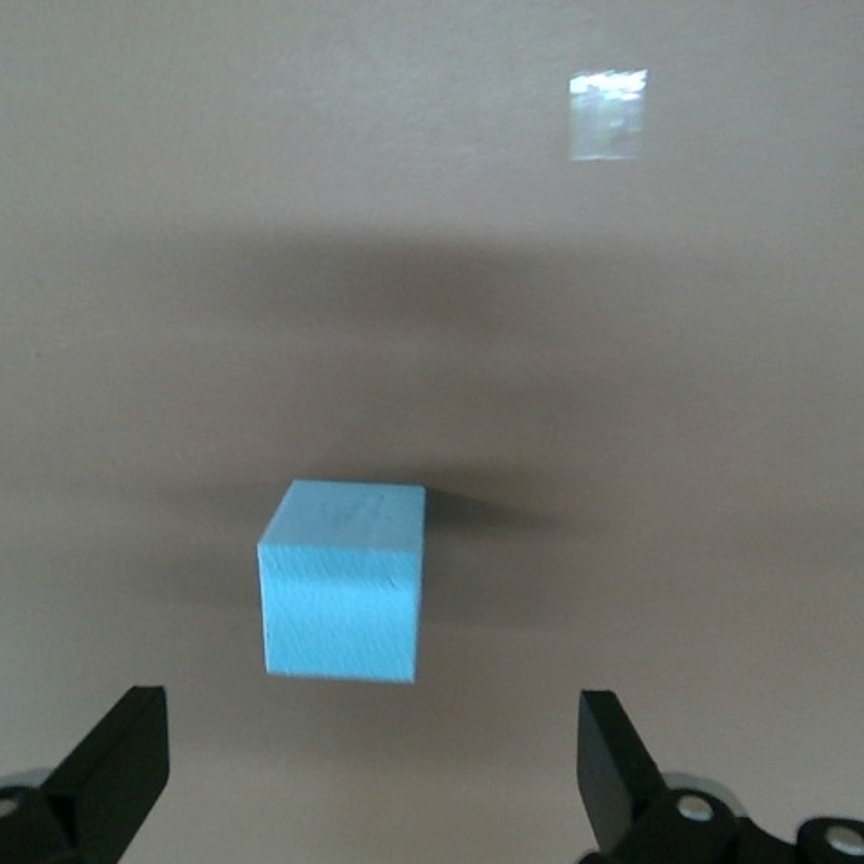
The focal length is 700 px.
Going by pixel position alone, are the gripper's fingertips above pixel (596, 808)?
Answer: yes
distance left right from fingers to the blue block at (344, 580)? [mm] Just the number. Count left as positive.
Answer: 16
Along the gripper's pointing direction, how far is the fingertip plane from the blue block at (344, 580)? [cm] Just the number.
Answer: 8.3
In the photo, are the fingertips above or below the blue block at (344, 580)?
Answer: below
